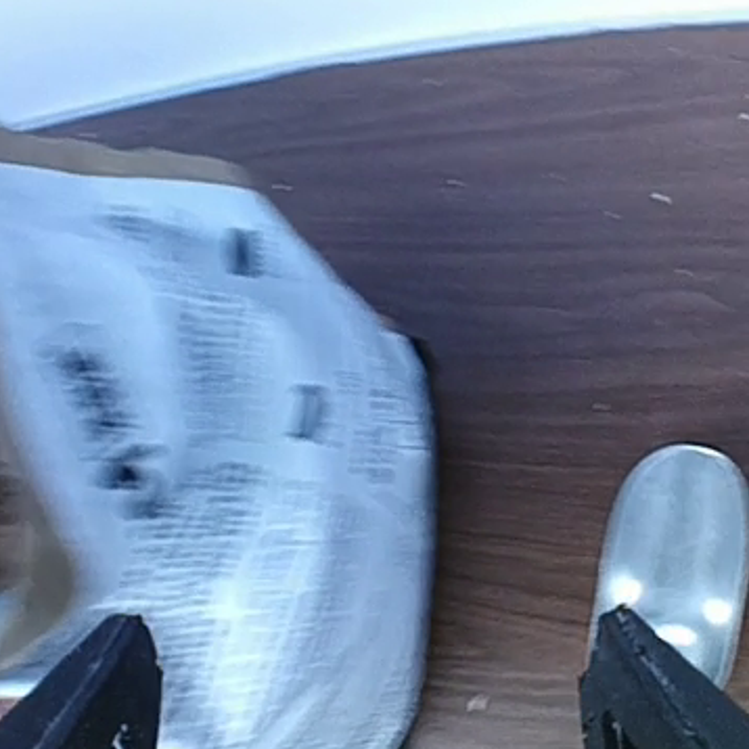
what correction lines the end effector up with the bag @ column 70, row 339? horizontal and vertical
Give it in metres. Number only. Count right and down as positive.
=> [-0.077, -0.001]
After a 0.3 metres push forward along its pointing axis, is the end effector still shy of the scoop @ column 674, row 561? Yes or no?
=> No.
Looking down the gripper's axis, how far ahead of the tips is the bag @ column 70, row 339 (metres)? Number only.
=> 0.090
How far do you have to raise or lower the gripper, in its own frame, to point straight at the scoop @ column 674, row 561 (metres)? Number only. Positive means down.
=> 0.115
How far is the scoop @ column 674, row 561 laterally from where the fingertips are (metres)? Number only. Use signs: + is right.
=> 0.123
